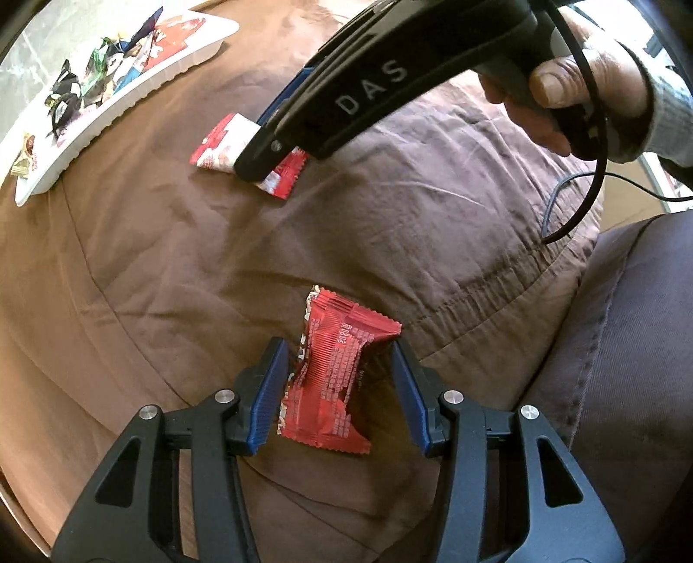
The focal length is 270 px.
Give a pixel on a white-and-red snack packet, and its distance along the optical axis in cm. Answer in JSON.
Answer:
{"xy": [216, 144], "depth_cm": 14.8}

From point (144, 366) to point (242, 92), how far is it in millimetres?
213

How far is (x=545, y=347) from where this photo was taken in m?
0.136

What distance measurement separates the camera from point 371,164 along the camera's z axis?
6.25 inches

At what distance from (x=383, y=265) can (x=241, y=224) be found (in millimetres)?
83

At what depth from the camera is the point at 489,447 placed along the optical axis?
0.063m

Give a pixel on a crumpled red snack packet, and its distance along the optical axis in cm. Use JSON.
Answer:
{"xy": [333, 372], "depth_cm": 11.7}

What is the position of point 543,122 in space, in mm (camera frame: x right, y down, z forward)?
(106, -80, 90)

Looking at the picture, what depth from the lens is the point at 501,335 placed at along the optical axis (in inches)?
5.38

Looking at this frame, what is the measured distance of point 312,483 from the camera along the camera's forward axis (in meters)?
0.112

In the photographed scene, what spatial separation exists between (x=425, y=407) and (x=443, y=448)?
1.5cm

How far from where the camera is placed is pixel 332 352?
0.118 metres

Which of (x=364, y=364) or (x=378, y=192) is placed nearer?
(x=364, y=364)

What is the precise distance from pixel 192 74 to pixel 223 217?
7.11 inches

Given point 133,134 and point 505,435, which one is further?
point 133,134

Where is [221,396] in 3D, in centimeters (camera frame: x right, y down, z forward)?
(-3.8, 3.9, 7.4)

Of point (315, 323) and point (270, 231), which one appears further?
point (270, 231)

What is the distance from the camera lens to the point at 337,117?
0.239 ft

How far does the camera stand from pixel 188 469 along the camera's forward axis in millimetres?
106
